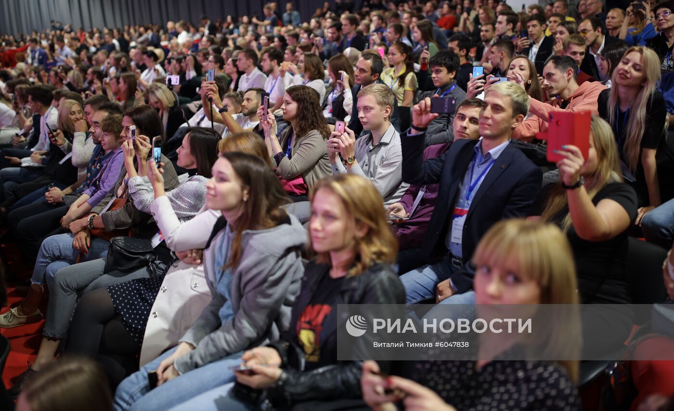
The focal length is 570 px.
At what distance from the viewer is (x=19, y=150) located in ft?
18.8

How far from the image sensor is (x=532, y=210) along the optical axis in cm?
218

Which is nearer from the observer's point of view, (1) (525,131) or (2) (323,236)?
(2) (323,236)

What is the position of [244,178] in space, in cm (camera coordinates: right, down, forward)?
(-33, -9, 204)

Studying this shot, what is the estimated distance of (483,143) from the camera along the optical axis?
232cm

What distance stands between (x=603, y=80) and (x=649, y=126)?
5.93ft

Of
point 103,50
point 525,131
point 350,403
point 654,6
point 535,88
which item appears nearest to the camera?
point 350,403

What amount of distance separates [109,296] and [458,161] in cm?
156

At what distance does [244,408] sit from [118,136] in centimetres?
252

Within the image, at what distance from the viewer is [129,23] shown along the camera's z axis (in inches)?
811

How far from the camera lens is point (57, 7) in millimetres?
21203

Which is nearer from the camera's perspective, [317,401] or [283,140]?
[317,401]

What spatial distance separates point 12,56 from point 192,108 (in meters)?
10.4

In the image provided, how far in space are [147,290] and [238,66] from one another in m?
4.81

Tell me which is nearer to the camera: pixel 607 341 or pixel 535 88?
pixel 607 341

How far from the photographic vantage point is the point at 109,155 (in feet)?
12.2

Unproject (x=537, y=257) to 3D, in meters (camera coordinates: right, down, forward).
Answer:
(0.45, 0.12, 1.28)

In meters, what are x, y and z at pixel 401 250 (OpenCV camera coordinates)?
(0.30, 0.21, 2.68)

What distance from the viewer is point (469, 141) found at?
2.46 metres

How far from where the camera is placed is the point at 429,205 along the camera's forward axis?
2.74 metres

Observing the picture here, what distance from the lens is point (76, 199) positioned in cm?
386

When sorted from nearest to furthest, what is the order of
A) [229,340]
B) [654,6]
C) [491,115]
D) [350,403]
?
[350,403], [229,340], [491,115], [654,6]

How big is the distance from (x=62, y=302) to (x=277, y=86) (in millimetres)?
3809
